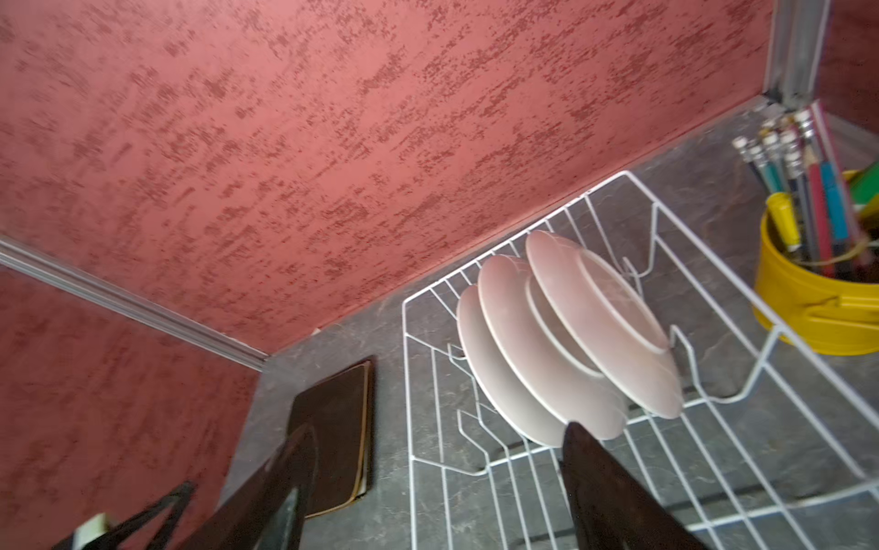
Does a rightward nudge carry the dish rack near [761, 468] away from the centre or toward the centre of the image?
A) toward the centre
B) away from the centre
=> B
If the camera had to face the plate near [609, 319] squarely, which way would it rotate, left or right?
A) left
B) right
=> B
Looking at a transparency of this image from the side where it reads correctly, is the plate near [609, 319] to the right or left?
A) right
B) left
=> A
